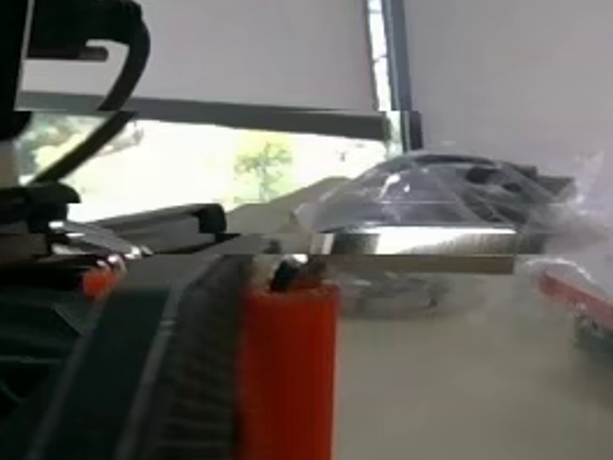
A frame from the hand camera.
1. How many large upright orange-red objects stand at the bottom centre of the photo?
There is one large upright orange-red object at the bottom centre.
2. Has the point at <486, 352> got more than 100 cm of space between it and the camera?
No
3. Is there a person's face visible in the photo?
No, there is no face visible in the photo.
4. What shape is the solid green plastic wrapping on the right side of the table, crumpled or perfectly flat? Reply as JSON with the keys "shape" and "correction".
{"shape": "crumpled", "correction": "The plastic wrapping is clear, not solid green."}
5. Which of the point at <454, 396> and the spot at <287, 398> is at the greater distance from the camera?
The point at <454, 396>
